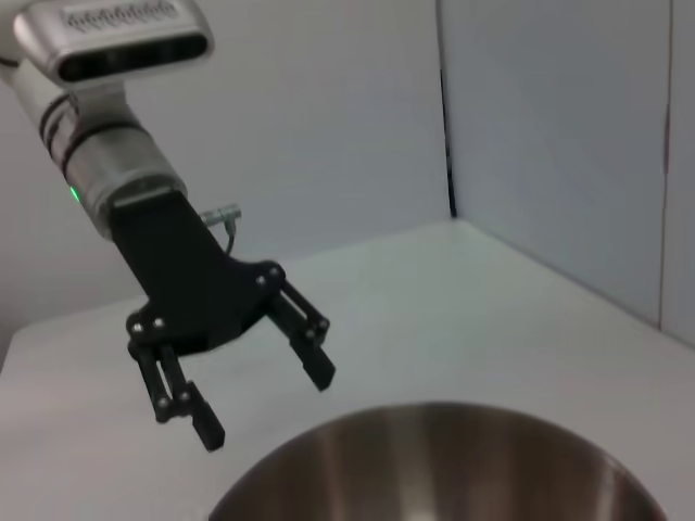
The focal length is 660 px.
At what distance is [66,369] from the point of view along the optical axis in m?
0.679

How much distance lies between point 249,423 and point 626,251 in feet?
1.223

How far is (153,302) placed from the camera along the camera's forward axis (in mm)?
330

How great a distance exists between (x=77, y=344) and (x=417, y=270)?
39.0 centimetres

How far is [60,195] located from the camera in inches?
29.82

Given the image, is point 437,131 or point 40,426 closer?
point 40,426

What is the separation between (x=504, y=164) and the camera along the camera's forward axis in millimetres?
769

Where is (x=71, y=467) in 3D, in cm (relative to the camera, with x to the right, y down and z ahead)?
(-22.9, 16.6, 53.6)

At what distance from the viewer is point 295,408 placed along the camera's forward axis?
1.850ft

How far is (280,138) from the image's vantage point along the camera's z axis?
0.814m

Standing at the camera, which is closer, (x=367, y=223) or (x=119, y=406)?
(x=119, y=406)

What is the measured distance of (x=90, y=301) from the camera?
81.3 centimetres

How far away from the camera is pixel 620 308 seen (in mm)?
639

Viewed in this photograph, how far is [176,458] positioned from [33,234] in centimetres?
37.8

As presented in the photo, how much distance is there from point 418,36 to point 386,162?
161 millimetres

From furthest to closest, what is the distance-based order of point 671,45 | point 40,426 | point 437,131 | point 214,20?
point 437,131, point 214,20, point 40,426, point 671,45

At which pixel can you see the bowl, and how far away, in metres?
(436, 467), 0.391 metres

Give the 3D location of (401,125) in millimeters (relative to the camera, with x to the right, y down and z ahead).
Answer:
(61, -179, 860)
